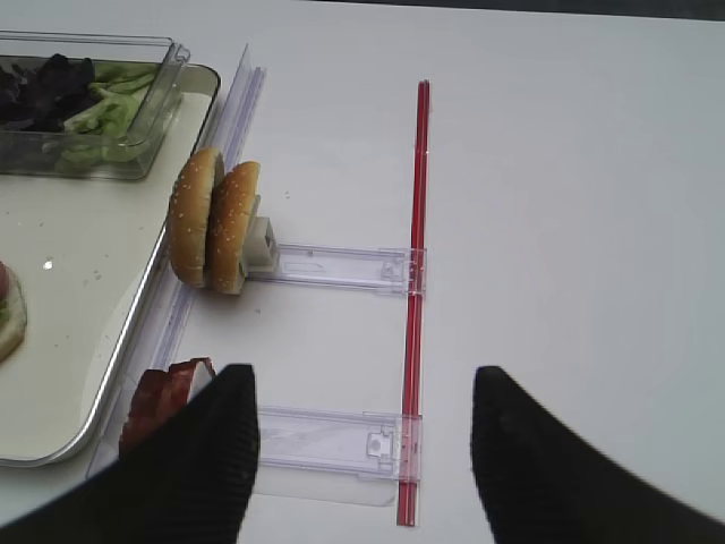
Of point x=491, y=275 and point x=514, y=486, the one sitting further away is point x=491, y=275.
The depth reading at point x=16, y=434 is 33.3 centimeters.
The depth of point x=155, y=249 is 38.6 centimeters.
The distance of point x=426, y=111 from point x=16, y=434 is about 39.9 centimeters.
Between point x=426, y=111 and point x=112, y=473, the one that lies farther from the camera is point x=426, y=111.
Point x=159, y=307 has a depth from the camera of 38.7 centimeters.
